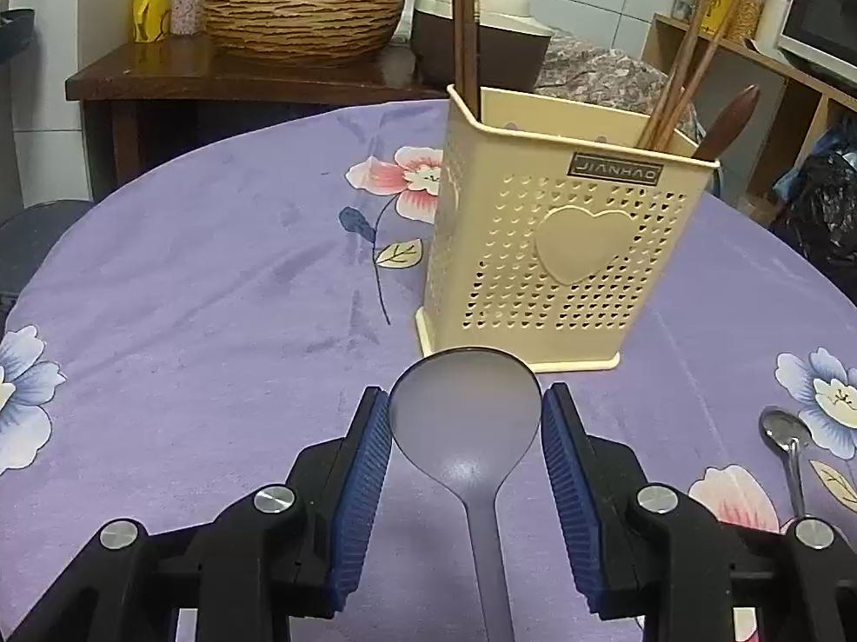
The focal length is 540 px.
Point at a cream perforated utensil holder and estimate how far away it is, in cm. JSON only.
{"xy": [560, 224], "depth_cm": 26.5}
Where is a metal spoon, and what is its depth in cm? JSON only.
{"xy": [781, 427], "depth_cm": 32.2}
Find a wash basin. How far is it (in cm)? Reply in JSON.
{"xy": [308, 20], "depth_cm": 75.7}
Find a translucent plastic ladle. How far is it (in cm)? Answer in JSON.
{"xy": [468, 408], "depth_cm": 11.6}
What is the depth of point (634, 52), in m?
1.35
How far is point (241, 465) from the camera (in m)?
0.23
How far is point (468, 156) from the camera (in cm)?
24.4
